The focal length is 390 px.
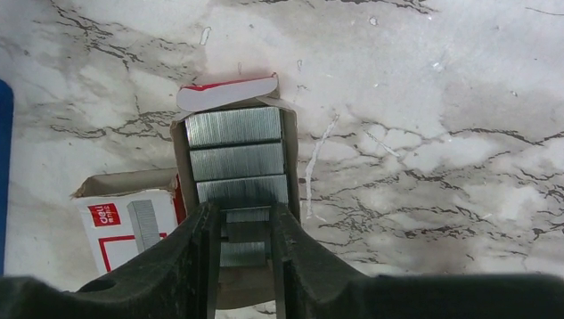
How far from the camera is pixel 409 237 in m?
0.168

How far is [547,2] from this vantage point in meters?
0.138

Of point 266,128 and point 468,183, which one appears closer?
point 266,128

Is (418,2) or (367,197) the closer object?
(418,2)

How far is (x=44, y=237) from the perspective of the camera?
160mm

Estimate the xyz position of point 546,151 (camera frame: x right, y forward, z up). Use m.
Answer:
(0.104, 0.157, 0.003)

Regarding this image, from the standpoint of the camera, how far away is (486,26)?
139mm

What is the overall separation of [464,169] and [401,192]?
0.086 ft

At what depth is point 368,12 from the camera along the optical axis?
5.34 inches

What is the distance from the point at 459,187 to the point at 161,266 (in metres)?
0.126

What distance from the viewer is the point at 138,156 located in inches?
5.86

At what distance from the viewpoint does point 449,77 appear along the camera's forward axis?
0.475 ft

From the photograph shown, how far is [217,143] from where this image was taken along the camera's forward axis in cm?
14.2

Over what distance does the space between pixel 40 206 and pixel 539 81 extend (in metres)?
0.201

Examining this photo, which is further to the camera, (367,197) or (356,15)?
(367,197)

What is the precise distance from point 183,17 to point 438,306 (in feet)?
0.415

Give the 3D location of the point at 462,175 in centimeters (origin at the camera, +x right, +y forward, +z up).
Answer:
(7.2, 15.9, -0.7)

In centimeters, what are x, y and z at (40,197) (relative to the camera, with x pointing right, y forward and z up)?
(-10.0, 15.3, -1.6)

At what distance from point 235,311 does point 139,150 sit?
87 mm

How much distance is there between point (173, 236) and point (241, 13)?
79mm

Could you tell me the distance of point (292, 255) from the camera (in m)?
0.091
